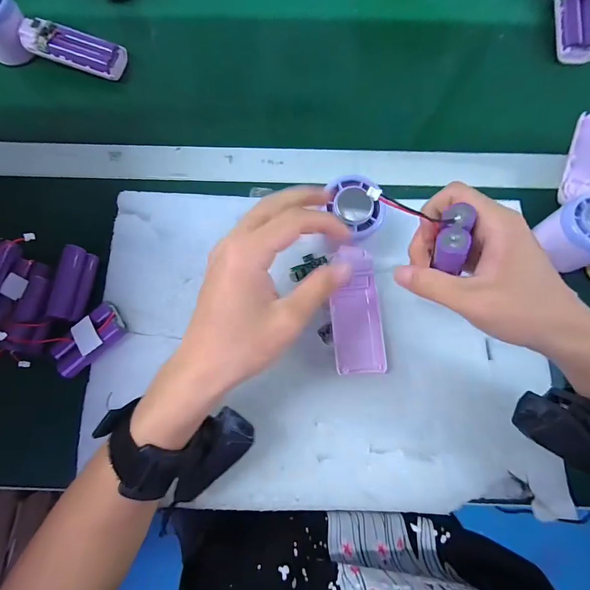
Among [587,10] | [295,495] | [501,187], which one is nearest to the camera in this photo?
[295,495]

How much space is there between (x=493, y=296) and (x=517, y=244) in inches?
1.33

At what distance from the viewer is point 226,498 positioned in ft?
0.888

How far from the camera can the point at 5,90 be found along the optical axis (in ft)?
1.335

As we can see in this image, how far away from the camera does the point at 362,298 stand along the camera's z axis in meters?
0.306

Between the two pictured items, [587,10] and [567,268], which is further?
[587,10]

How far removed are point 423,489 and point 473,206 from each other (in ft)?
0.737

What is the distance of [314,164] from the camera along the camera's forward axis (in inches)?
14.56

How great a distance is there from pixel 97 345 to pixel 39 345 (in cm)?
6.9

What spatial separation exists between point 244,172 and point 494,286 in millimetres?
262

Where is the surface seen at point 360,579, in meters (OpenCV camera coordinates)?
(0.046, 0.203, 0.243)

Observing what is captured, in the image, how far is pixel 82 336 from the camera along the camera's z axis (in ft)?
0.913

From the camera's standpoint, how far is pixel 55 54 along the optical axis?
36.3cm

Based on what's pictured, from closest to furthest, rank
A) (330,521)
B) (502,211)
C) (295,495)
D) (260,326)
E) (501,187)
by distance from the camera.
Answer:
(260,326), (502,211), (295,495), (330,521), (501,187)

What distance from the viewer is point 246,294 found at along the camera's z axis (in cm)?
18.6

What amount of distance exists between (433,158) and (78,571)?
44.5 cm

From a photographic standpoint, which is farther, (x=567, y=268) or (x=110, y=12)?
(x=110, y=12)

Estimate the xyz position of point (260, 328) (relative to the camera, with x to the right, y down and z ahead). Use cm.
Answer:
(-2.0, 1.9, 18.8)

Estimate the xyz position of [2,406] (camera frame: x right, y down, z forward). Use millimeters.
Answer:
(-267, 101, 286)

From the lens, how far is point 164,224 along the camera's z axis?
0.330m

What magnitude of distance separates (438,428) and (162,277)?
285mm

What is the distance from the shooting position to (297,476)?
275mm

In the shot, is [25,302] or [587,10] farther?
[587,10]
